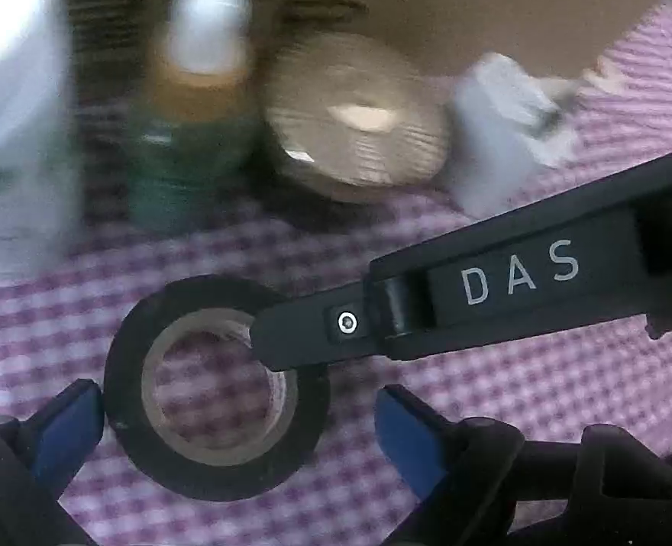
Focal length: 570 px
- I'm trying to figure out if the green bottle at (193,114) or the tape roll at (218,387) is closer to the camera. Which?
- the green bottle
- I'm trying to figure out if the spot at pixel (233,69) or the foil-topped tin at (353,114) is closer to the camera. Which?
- the spot at pixel (233,69)
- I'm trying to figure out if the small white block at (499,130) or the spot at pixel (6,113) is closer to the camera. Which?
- the spot at pixel (6,113)
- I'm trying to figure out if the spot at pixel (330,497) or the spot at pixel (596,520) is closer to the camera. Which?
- the spot at pixel (596,520)
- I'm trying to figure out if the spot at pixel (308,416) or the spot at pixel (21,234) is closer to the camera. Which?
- the spot at pixel (21,234)
